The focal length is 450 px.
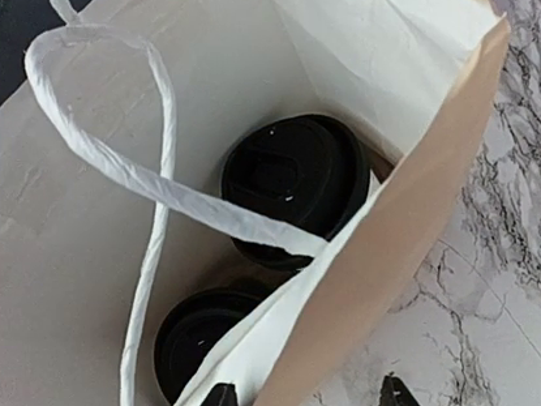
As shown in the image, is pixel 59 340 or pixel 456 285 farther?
pixel 456 285

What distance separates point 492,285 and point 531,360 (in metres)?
0.070

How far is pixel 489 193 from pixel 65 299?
0.309 meters

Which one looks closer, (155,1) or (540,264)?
(155,1)

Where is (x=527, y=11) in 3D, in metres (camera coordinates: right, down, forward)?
(0.240, -0.179, 0.347)

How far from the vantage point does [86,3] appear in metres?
0.524

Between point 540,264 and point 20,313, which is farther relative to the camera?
point 540,264

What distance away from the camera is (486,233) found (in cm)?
32.5

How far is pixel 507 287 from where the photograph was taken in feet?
1.021

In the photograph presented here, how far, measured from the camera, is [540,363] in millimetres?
291

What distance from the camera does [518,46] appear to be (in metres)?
0.344

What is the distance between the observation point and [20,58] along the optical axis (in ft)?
1.784

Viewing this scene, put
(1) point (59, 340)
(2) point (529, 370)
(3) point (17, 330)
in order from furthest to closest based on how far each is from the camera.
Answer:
(2) point (529, 370) > (1) point (59, 340) > (3) point (17, 330)

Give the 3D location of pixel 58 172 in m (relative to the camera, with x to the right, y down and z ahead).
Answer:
(-0.090, -0.012, 0.176)

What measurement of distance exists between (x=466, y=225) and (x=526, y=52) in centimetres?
16.9

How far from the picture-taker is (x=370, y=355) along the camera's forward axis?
0.333 meters

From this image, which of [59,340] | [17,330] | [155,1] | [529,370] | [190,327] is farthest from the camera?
[529,370]

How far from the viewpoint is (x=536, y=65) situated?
33.6cm

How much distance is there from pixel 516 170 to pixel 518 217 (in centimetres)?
3.9

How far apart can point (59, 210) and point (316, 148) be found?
12.8cm

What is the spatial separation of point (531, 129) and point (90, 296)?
0.348 metres

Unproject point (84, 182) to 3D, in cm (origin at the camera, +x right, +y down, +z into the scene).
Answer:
(-8.3, -0.8, 18.9)

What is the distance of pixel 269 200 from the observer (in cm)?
22.7
